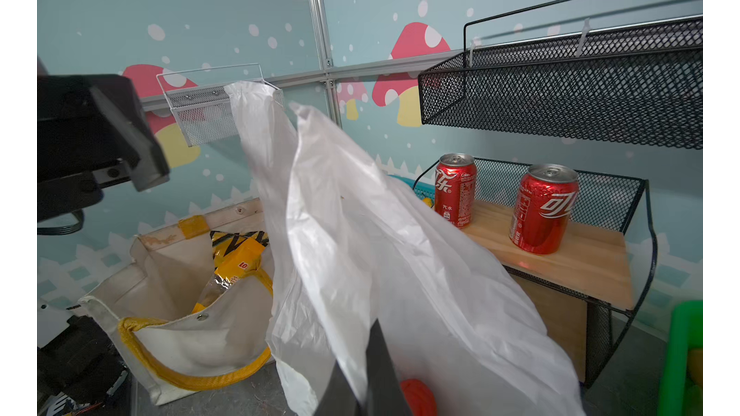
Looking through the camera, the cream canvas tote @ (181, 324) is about 28 centimeters away.
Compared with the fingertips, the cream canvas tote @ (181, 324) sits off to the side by 21 centimeters left.
